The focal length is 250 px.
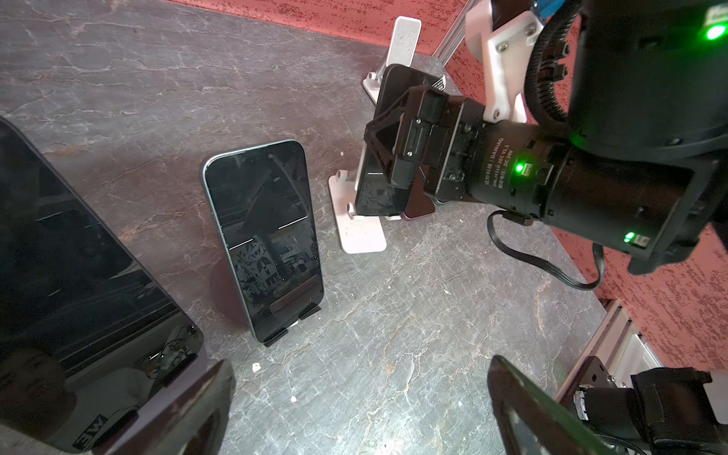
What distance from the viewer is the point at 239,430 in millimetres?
208

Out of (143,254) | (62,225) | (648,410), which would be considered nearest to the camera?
(62,225)

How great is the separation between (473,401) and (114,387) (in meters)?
0.338

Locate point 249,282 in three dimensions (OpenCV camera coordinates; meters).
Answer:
(-0.081, 0.039, 0.185)

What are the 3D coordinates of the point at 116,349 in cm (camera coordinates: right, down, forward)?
(-12.8, 6.1, 13.3)

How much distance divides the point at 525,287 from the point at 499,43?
1.295ft

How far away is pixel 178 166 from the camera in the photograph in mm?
279

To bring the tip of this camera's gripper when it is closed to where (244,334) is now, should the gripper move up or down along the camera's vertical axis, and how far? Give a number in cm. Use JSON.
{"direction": "down", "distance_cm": 4.5}

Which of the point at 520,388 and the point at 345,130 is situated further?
the point at 345,130

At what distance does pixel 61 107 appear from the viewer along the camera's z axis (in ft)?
0.835

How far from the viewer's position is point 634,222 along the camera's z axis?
11.9cm

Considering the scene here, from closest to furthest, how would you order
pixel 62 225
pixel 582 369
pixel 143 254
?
pixel 62 225 → pixel 143 254 → pixel 582 369

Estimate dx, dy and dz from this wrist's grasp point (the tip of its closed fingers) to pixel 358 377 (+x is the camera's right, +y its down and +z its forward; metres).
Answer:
(-0.003, 0.097, 0.169)

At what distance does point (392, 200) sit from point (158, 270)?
24.3 centimetres

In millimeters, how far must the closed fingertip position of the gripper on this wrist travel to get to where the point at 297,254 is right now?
129

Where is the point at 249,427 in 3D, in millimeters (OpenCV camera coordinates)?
(-93, 156, 211)

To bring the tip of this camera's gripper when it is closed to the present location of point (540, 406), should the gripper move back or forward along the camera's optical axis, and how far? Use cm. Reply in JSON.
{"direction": "back", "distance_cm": 2.5}

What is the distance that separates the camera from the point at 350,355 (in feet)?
0.888

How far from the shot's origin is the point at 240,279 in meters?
0.179

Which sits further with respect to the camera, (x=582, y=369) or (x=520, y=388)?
(x=582, y=369)

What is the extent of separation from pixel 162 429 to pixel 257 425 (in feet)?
0.619

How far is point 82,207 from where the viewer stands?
0.116m

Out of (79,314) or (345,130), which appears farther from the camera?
(345,130)

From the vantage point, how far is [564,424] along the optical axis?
64mm

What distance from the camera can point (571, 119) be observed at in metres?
0.119

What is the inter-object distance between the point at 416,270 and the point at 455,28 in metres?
0.681

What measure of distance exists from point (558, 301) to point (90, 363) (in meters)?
0.609
